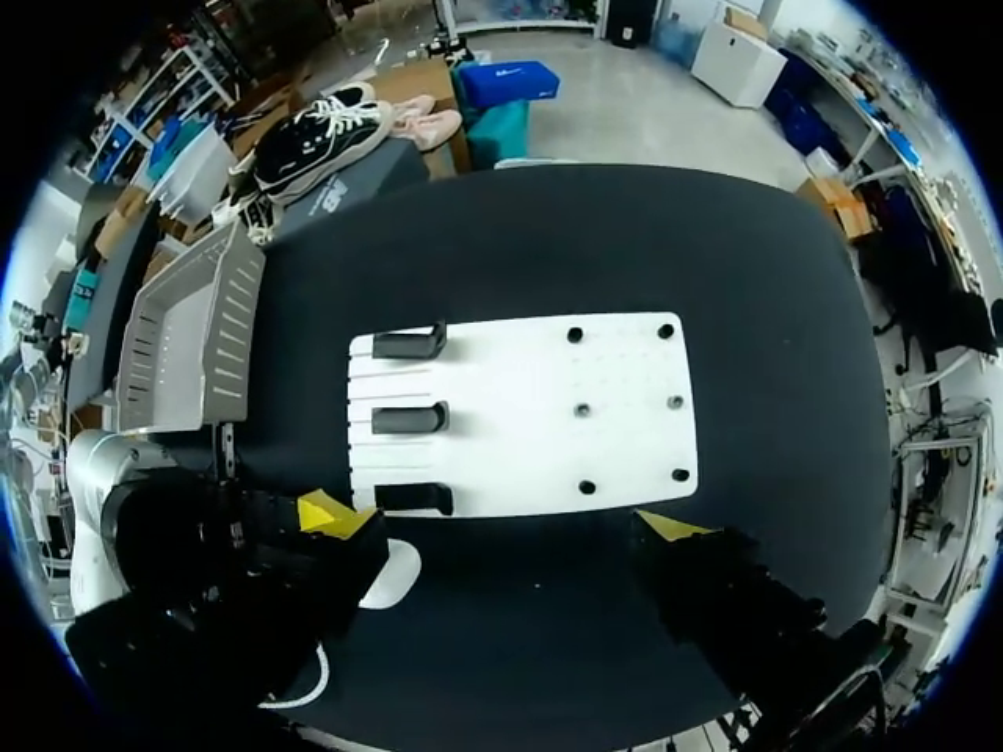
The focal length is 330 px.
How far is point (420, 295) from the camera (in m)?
0.289
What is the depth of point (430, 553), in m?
0.256
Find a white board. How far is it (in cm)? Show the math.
Location: (533, 367)
Edges: (514, 318), (527, 513)
Span in the image = sqrt((527 - 514)**2 + (513 - 318)**2) = 195 px
Physical span ~ 15.9 cm
Distance = focal length * physical span / span in the image = 330 * 15.9 / 195 = 26.9 cm
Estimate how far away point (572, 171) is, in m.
0.299
